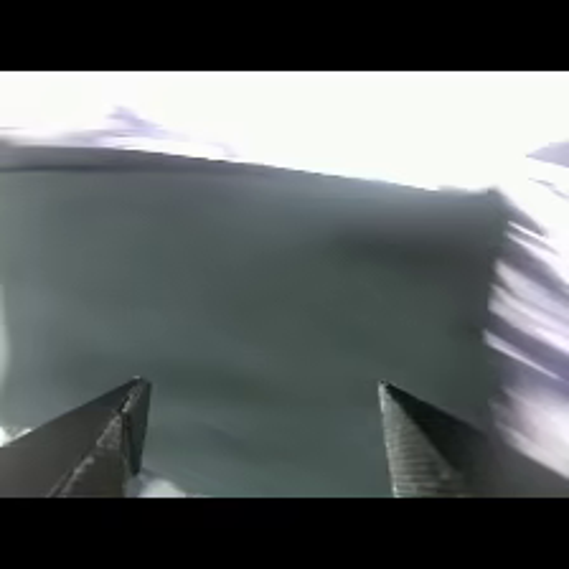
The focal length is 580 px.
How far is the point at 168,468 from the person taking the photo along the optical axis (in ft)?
1.174

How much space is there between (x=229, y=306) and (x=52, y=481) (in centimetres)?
17.9

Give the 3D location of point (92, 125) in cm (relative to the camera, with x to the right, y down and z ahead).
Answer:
(-7.6, -9.3, 28.7)

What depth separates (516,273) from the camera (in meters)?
0.198

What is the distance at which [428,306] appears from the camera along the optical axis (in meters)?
0.225

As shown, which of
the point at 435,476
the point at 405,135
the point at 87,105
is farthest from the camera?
the point at 87,105

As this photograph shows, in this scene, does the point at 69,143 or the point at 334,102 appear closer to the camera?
the point at 334,102

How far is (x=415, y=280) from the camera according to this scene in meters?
0.223

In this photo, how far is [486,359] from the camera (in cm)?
22.0

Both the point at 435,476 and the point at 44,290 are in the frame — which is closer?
the point at 435,476

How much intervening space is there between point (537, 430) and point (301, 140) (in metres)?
0.143

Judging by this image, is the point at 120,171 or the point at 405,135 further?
the point at 120,171

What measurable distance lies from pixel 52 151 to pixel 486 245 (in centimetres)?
22.4

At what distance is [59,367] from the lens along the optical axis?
347 mm

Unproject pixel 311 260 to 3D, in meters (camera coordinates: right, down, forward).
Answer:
(0.027, -0.023, 0.247)

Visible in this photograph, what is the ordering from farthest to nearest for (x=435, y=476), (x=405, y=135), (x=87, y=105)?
(x=87, y=105), (x=405, y=135), (x=435, y=476)

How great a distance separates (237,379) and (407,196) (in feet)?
0.448

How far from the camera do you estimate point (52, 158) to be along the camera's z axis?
311 millimetres

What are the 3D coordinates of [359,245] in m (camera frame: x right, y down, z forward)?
(0.044, -0.028, 0.231)

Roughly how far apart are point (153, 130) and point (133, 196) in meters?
0.036

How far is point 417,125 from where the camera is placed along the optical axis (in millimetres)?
198

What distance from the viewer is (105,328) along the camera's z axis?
32.8cm

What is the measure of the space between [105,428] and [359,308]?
14.0cm
